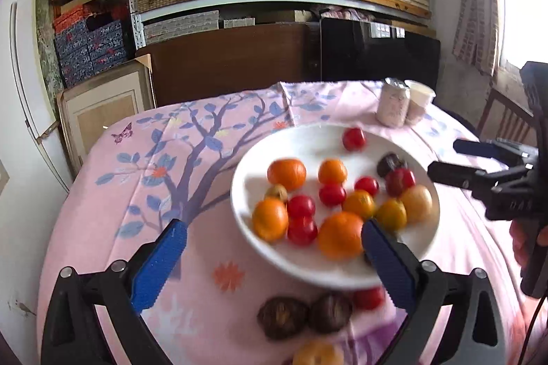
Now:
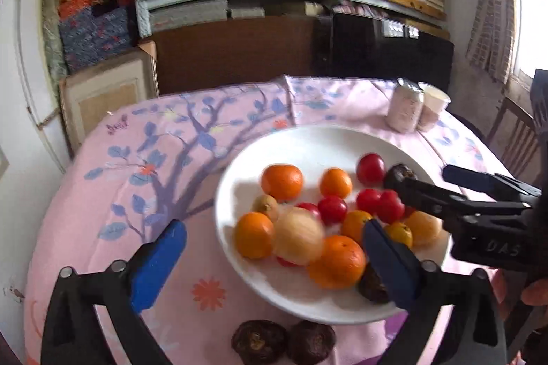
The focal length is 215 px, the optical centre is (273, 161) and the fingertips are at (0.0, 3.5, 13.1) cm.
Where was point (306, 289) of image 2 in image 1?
[320, 263]
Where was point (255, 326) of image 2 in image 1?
[279, 301]
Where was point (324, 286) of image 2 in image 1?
[335, 256]
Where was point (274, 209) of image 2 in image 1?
[285, 197]
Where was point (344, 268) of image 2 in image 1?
[350, 238]
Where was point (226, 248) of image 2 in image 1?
[246, 232]
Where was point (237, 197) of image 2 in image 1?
[248, 190]
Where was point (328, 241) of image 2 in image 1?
[333, 219]
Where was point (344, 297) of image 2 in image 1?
[353, 265]
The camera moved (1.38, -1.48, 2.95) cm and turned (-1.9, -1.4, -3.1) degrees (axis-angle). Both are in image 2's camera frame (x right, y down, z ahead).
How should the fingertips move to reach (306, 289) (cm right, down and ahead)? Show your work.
In image 1: (320, 263)
Lens distortion: too large to triangulate
Depth by eye ≈ 15.5 cm
Right of the camera ≈ 2.7 cm
Down from the camera ≈ 10.6 cm
From the fingertips = (right, down, depth) - fingertips = (2.7, 10.6, 15.5) - (0.0, 3.5, 13.1) = (2.7, 7.1, 2.4) cm
Between the fingers? no
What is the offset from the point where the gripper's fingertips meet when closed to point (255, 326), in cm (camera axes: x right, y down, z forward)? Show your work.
In image 1: (279, 301)
Lens distortion: too large to triangulate
Depth by eye ≈ 12.6 cm
Right of the camera ≈ -1.3 cm
Down from the camera ≈ 12.3 cm
From the fingertips = (right, down, depth) - fingertips = (-1.3, 12.3, 12.6) - (0.0, 3.5, 13.1) = (-1.3, 8.8, -0.5) cm
Between the fingers? no
